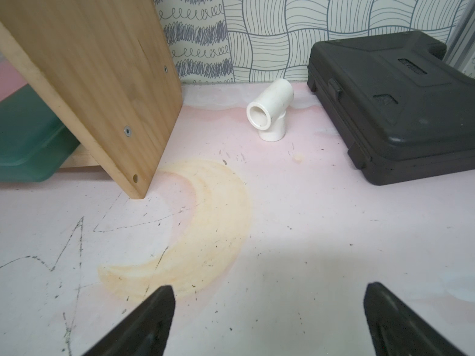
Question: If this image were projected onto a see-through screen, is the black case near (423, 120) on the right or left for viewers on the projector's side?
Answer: right

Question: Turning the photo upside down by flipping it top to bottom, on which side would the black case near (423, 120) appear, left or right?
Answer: right

